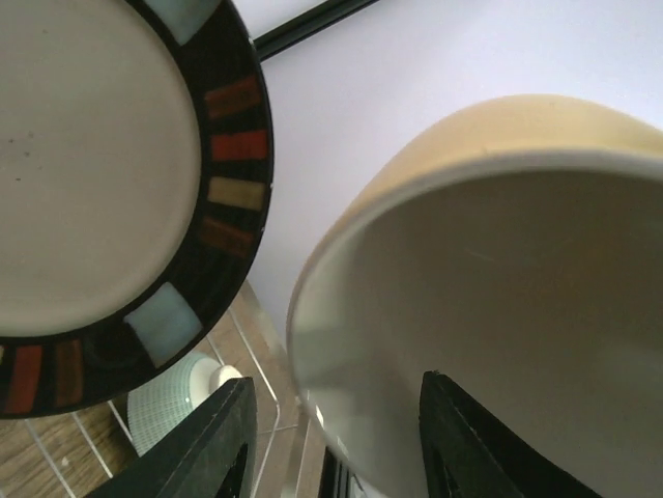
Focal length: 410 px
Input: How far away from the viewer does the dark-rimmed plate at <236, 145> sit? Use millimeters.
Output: approximately 168 millimeters
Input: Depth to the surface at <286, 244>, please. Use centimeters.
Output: approximately 76.5 centimeters
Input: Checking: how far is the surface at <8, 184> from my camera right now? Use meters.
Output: approximately 0.171 meters
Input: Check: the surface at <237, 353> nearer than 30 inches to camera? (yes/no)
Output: yes
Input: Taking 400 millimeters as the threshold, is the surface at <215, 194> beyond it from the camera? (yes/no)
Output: no
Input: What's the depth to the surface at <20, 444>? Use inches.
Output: approximately 9.6 inches
